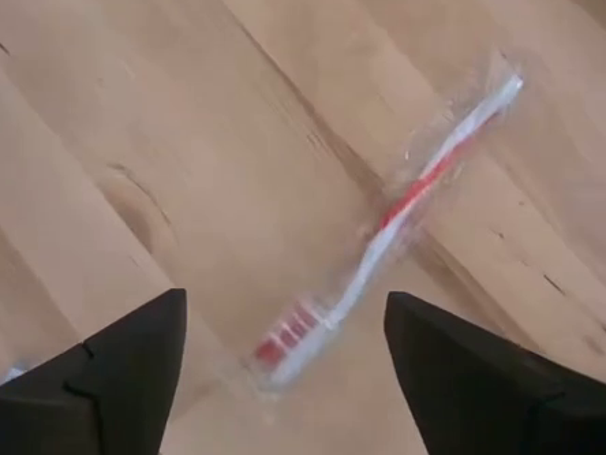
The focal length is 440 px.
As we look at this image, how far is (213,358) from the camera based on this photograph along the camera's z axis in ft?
0.58

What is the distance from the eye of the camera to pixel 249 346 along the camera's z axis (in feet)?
0.59

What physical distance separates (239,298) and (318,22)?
12.4cm

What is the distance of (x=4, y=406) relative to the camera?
0.125 feet

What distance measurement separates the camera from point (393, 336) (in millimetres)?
105

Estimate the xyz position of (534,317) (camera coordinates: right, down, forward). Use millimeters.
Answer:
(95, 38, 196)

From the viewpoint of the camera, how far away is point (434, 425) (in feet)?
0.28

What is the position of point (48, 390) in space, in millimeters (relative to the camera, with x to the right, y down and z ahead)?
(-35, 22, 57)

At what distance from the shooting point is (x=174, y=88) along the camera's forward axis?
186 mm

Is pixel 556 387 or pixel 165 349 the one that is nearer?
pixel 556 387

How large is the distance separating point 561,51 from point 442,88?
5.7 centimetres

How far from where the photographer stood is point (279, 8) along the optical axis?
19.5 cm

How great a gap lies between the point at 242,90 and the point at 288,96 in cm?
2.0

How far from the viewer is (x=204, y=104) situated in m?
0.19

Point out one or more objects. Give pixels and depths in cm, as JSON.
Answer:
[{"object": "red-and-white toothbrush", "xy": [393, 235], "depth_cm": 19.1}]

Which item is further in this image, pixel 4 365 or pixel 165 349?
pixel 4 365

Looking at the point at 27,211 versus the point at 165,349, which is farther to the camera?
the point at 27,211

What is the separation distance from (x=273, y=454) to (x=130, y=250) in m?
0.10
